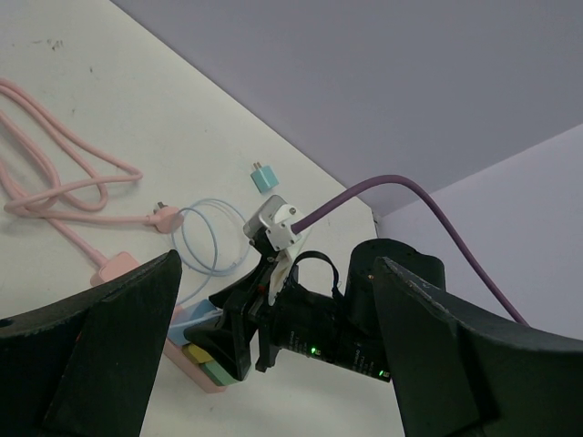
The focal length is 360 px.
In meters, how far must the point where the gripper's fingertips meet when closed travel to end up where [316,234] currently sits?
0.635

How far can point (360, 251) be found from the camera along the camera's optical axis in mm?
267

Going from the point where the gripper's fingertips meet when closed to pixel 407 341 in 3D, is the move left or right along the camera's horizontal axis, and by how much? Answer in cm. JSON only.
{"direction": "right", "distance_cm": 4.1}

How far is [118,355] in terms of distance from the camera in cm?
9.8

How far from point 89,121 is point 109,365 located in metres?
0.458

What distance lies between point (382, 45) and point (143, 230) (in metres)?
0.534

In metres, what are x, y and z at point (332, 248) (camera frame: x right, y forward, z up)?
(0.095, 0.808, -0.064)

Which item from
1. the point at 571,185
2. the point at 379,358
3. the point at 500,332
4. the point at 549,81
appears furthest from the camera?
the point at 571,185

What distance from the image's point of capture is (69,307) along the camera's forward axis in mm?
88

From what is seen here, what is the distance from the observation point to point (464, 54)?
2.221 ft

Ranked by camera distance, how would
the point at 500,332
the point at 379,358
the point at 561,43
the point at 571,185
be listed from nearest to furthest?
the point at 500,332
the point at 379,358
the point at 561,43
the point at 571,185

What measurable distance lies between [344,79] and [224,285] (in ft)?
1.554

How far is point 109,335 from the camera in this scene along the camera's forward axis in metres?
0.093

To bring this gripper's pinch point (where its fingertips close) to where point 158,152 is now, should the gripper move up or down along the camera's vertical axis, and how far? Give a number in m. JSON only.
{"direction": "up", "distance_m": 0.119}

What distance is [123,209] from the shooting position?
44.9cm

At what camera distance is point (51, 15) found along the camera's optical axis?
18.96 inches

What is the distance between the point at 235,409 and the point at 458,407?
17.44 inches

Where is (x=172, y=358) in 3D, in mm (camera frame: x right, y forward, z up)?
(-137, 413, -160)

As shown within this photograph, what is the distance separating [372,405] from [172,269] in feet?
2.195

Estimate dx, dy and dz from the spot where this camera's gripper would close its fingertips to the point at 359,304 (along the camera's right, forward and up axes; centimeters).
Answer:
(5.6, 11.1, -4.3)

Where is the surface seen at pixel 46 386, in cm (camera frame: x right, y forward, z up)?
(-4.8, 6.9, -3.3)

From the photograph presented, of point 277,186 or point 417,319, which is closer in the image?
point 417,319

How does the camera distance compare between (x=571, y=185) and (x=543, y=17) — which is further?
(x=571, y=185)

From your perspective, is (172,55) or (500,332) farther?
(172,55)

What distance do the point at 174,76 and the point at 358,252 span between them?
522 millimetres

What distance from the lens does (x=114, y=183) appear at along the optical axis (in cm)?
45.5

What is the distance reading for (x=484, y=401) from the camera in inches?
2.55
